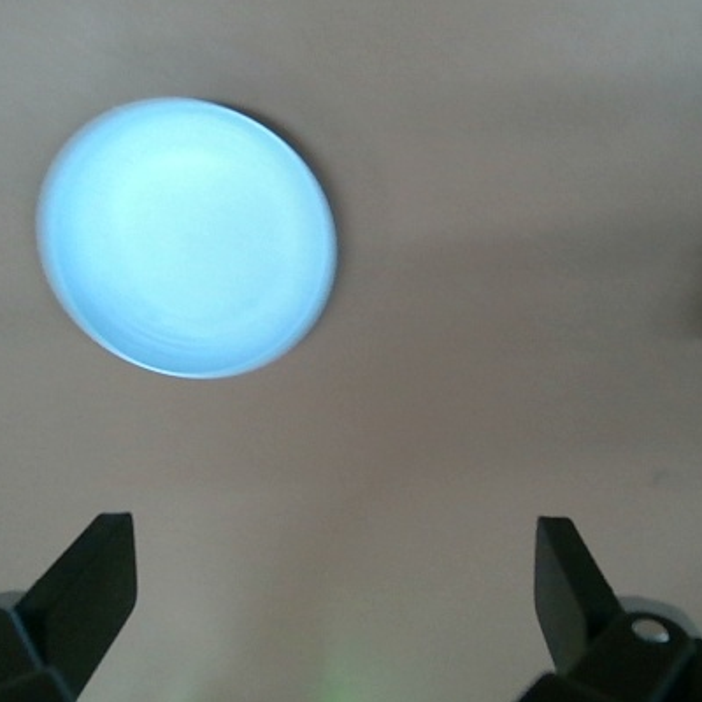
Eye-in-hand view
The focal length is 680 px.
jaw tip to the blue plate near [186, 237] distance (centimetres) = 36.4
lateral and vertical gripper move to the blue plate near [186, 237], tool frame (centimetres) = left by 12.7, up by 7.7
